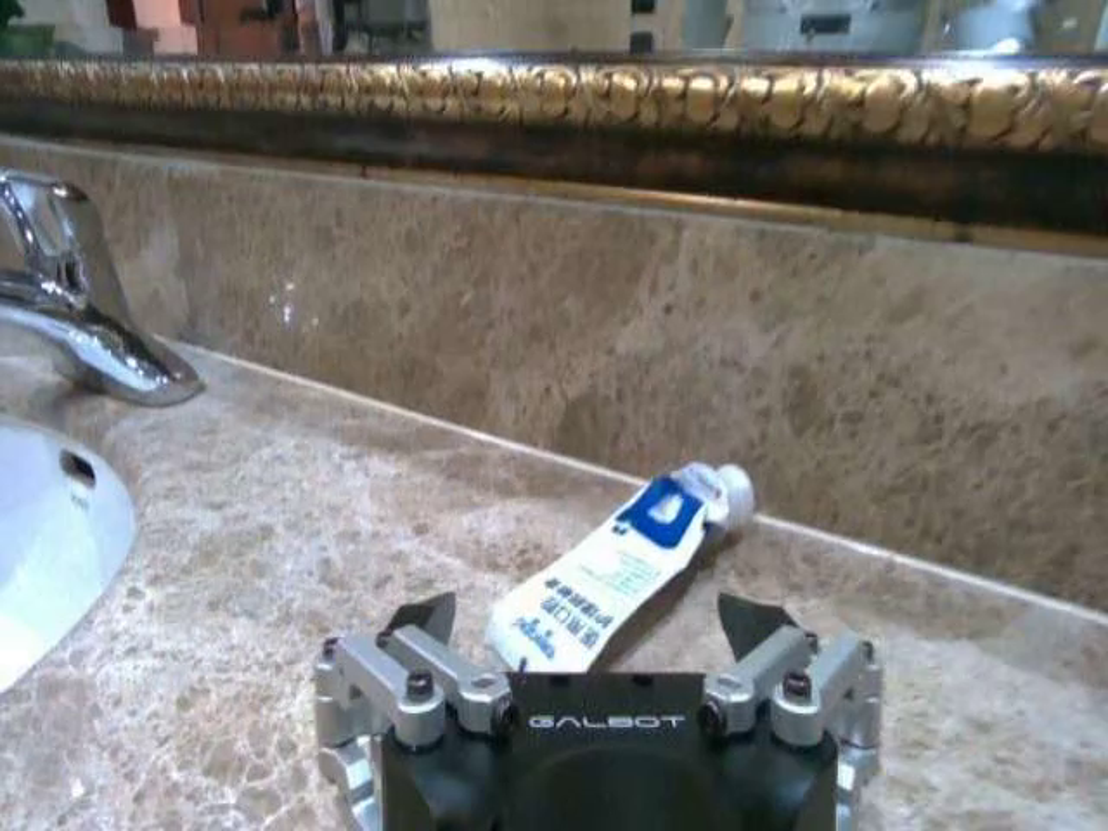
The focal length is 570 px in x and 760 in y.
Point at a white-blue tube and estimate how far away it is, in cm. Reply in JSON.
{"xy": [606, 580], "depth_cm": 24.8}
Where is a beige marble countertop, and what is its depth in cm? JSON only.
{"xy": [262, 573], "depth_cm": 27.7}
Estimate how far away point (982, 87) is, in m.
0.228
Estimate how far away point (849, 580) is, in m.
0.282
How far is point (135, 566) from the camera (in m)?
0.278
